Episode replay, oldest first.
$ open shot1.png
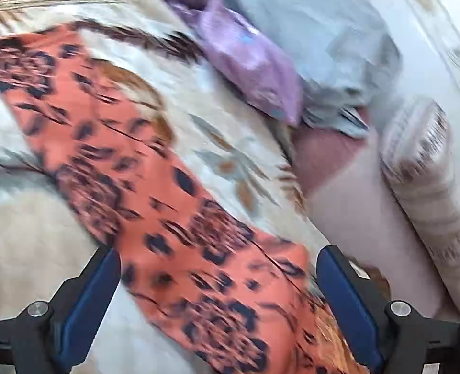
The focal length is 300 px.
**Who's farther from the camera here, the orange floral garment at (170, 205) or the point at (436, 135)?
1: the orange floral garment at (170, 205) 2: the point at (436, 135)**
2

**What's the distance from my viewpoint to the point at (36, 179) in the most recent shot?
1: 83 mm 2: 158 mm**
2

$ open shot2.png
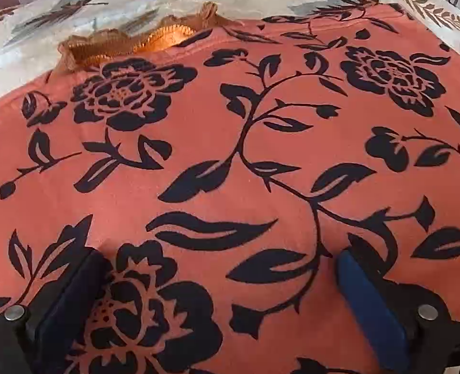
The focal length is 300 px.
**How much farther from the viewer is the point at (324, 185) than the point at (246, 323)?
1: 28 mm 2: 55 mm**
1

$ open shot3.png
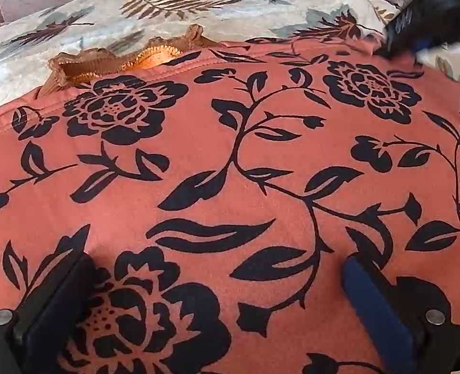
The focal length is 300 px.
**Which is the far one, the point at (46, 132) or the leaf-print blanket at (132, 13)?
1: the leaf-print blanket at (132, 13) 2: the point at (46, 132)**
1

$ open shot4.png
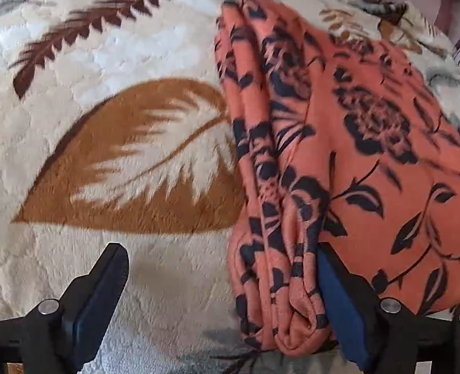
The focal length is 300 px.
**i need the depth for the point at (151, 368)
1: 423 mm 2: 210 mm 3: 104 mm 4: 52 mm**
3

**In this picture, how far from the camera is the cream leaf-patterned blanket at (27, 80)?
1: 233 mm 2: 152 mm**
2

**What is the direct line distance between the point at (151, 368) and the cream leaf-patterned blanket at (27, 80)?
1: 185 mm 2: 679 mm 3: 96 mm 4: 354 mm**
1

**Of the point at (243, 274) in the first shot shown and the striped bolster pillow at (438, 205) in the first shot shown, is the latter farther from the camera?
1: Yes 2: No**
1

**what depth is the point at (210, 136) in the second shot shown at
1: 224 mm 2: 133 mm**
2

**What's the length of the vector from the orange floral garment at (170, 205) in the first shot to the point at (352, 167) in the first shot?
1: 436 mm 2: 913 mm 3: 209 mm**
1

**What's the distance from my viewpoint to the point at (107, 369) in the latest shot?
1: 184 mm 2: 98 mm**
2

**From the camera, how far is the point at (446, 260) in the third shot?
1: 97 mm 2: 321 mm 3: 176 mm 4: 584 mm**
1

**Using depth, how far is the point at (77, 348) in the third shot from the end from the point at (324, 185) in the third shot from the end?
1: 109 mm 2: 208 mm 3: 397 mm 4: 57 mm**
1

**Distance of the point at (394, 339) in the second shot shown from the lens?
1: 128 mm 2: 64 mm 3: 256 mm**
2

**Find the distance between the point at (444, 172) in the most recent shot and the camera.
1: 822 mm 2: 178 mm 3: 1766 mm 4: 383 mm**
2

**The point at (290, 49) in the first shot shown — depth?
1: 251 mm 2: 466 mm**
2

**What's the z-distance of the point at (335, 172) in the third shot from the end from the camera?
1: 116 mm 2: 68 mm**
1

